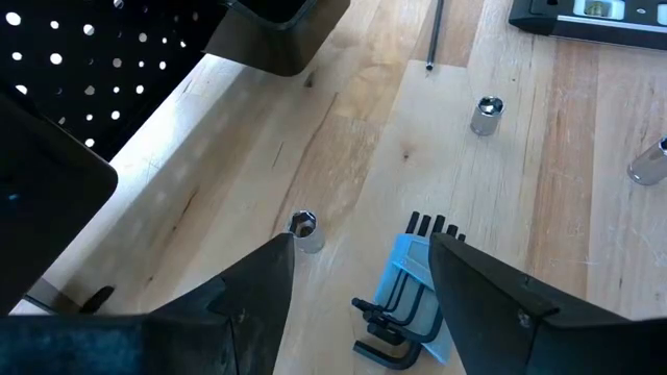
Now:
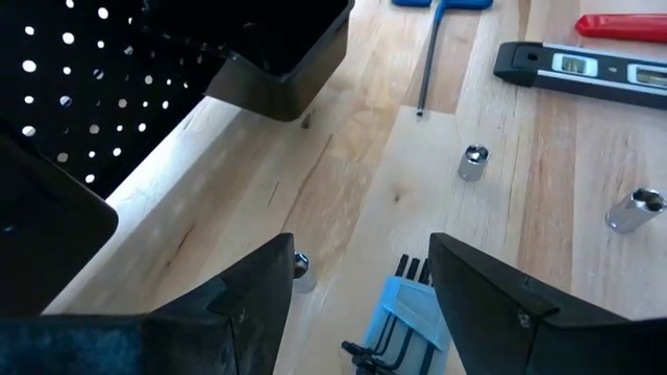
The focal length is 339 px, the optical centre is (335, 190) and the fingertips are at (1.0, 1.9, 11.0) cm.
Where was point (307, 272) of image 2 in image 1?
[315, 232]
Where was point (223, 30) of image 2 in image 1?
out of view
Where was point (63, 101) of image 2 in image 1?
[54, 59]
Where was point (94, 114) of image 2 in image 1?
[87, 73]
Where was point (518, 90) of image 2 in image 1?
[535, 39]
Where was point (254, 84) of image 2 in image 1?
[253, 34]
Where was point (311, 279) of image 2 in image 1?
[318, 239]
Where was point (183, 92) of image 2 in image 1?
[181, 51]
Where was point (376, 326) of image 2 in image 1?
[387, 283]
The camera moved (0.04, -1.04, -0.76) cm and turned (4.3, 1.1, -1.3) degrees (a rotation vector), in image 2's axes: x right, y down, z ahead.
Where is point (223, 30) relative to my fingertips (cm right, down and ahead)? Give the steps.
In image 1: out of view, so can't triangulate
Depth ≈ 26.6 cm
Right of the camera ≈ -8.9 cm
Down from the camera ≈ -12.7 cm
Offset = (right, down, depth) - fingertips = (-8.9, -12.7, 26.6) - (1.0, 1.9, 11.0) = (-9.9, -14.6, 15.6) cm
Between the fingers? no
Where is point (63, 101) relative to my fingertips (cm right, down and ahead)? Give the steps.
In image 1: (54, 59)
Lens distortion: small
With the camera's turn undone = (54, 59) rotated by (-4.3, -1.1, 1.3) degrees = (53, 79)
Disparity in y = 79 - 101 = -22 px
Pixels from centre = 79 - 190 = -111 px
Depth = (focal length · move down - pixels from centre · move ahead) / disparity = (339 · (-1.04) - (-111) · (-0.76)) / (-22) = (-352.56 - 84.36) / (-22) = -436.92 / (-22) = 19.9 cm
Right of the camera ≈ -16.3 cm
Down from the camera ≈ -5.3 cm
Offset = (right, down, depth) - fingertips = (-16.3, -5.3, 19.9) - (1.0, 1.9, 11.0) = (-17.3, -7.2, 8.9) cm
Between the fingers? no
